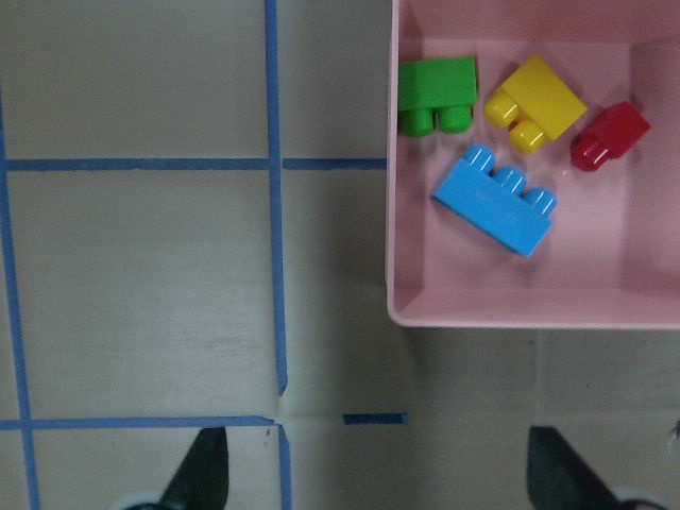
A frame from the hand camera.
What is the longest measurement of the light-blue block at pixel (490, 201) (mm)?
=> 96 millimetres.
